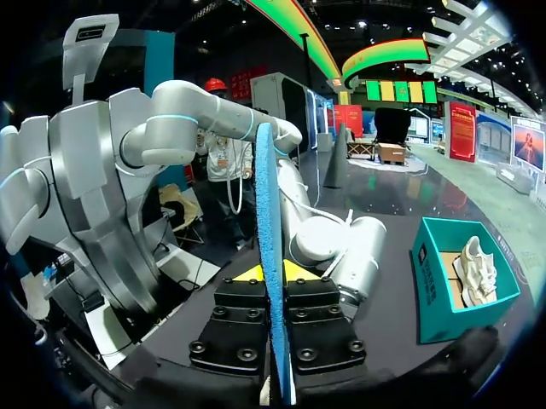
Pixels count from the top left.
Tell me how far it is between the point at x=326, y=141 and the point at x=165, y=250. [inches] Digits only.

263.5

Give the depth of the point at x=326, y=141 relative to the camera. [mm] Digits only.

6610

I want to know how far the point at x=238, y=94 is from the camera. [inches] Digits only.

240.8

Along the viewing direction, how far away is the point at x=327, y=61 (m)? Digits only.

5.775

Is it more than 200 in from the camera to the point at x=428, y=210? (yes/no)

No.

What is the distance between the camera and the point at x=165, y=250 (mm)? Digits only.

994

